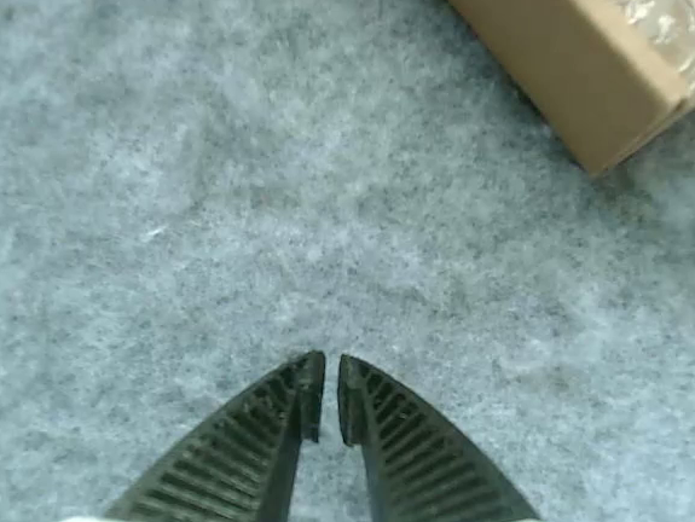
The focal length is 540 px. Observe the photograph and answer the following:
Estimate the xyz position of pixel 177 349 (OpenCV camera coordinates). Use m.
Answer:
(-0.043, 0.023, 0.141)

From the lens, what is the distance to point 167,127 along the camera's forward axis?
15.0 cm

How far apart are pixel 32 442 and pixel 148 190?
70 mm

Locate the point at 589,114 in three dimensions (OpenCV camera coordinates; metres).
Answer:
(0.054, -0.033, 0.121)

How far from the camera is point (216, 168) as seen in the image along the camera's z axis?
5.79 inches

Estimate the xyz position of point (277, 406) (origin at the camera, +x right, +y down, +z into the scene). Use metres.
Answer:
(-0.014, 0.028, 0.107)

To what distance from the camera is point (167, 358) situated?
14.1 centimetres

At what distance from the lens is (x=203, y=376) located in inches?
5.49

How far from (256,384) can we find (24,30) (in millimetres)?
124

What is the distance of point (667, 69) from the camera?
100 millimetres

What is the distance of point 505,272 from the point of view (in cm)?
13.8

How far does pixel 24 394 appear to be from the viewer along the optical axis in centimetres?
14.2

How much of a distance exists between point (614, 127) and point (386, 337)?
0.071 metres

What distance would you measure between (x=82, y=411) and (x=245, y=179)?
0.072m

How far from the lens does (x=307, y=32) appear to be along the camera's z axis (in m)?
0.151

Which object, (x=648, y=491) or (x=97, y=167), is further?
(x=97, y=167)

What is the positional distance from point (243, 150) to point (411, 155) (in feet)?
0.147

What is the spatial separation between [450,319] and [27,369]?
109 millimetres

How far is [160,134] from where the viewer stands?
5.89 inches
